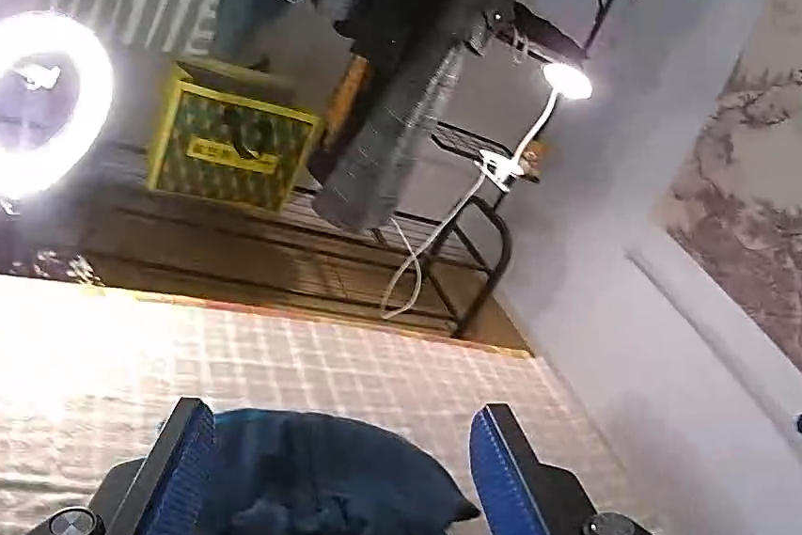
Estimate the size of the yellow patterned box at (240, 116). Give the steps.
True span ≈ 30.6 cm
Edges: (221, 201), (251, 70)
Span in pixels = √((251 − 221)² + (201 − 70)²) = 134 px
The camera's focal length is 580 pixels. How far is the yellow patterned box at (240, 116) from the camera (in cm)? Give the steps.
Distance = focal length × true span / span in pixels = 580 × 30.6 / 134 = 132.4 cm
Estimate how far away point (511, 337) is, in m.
1.947
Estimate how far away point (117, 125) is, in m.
1.209
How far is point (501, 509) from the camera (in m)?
0.097
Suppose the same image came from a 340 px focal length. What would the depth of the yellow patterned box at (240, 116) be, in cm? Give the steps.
Distance = focal length × true span / span in pixels = 340 × 30.6 / 134 = 77.6 cm
